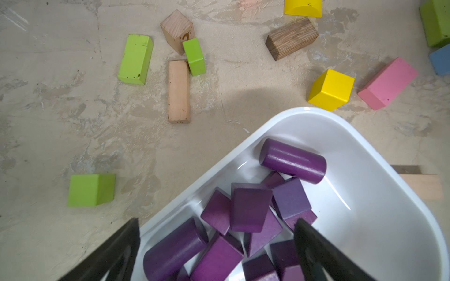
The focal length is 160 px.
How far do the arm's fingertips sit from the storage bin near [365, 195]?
15.0 centimetres
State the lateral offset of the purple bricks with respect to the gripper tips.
right 2.8 centimetres
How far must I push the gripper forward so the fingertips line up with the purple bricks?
3.2 centimetres
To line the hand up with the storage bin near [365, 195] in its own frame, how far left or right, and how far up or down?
right 14.0 centimetres, down 2.6 centimetres
